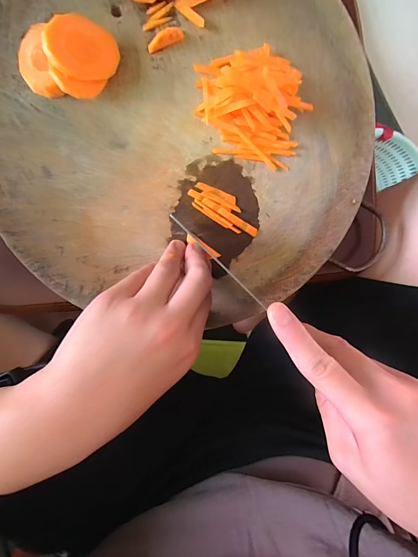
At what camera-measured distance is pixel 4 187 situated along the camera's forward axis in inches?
9.61

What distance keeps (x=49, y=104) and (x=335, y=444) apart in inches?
13.22

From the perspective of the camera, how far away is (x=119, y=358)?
17.6cm

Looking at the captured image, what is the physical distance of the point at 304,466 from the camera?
11.16 inches

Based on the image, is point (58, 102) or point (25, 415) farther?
point (58, 102)

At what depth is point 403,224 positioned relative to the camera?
32.3 centimetres

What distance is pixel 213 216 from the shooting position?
0.262 metres

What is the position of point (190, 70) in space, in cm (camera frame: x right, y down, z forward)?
(-1.6, -17.5, 25.1)

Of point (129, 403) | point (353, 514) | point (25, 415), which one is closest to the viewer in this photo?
point (25, 415)

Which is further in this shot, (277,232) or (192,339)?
(277,232)

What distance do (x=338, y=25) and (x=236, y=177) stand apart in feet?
0.510

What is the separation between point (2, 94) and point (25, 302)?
200 millimetres

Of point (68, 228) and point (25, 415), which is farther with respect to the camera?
point (68, 228)

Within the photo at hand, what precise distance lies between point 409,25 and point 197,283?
41.88 inches

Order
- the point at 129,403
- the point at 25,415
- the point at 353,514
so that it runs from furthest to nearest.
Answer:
the point at 353,514 > the point at 129,403 > the point at 25,415

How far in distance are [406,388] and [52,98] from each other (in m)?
0.329

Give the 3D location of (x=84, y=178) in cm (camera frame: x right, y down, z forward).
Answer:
(-10.4, -8.4, 25.1)

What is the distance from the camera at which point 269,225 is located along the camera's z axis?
0.272 metres

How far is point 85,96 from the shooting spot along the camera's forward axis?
23.7cm

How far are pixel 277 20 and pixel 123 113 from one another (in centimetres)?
15.3

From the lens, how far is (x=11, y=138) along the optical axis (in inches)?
9.47

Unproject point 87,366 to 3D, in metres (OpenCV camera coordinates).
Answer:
(-0.070, 0.051, 0.172)

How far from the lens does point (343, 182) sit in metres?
0.275
